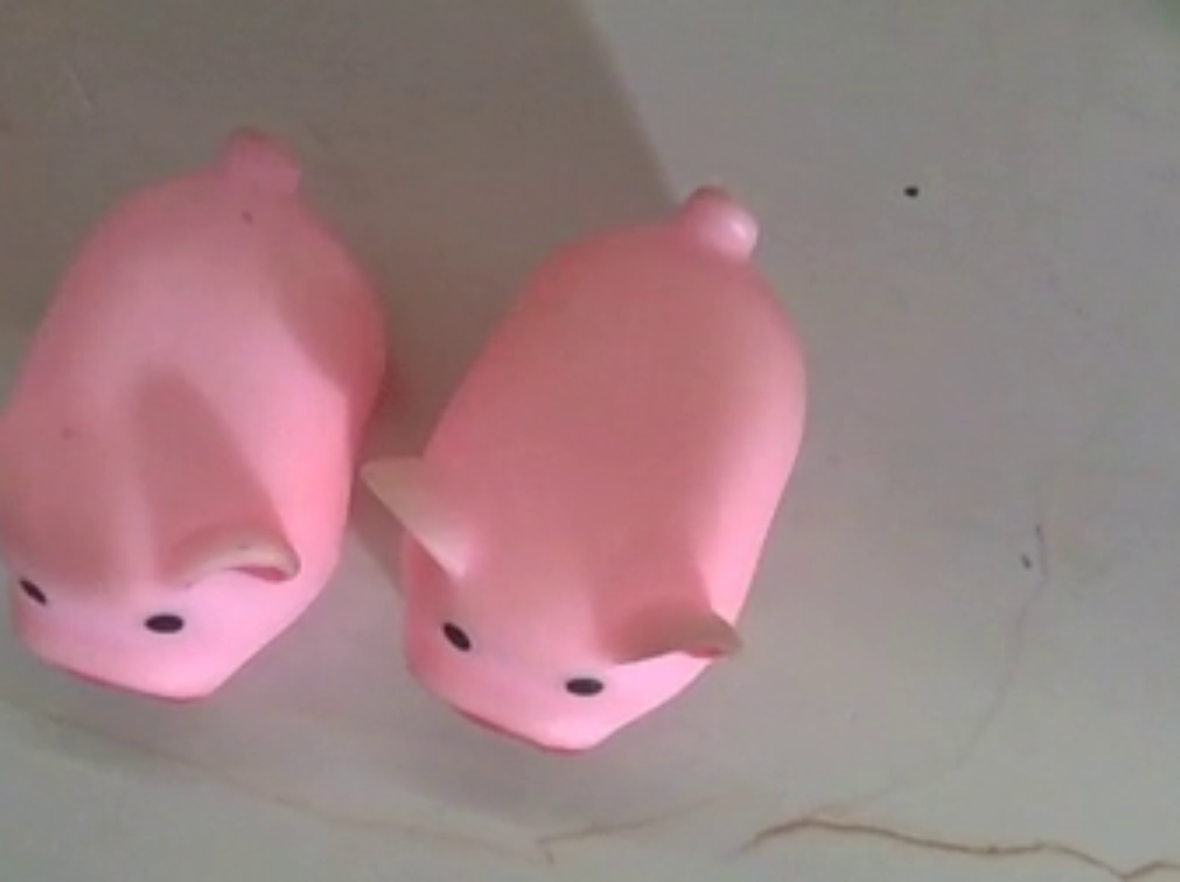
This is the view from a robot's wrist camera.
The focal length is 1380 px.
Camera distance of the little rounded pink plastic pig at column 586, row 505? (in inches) 4 inches
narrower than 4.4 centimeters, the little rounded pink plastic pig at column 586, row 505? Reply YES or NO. YES
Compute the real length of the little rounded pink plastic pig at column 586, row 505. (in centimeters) 4 centimeters
